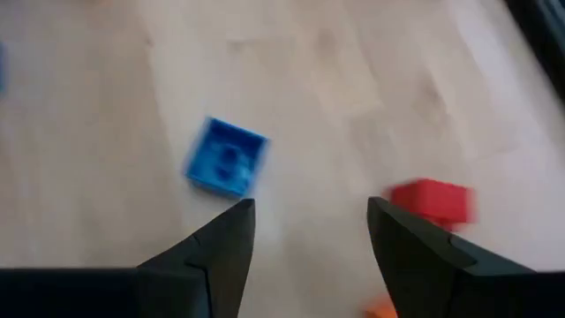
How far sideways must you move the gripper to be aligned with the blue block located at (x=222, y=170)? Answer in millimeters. left by 40 mm
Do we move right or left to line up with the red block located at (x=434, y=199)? right
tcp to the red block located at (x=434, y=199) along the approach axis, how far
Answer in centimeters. 3 cm
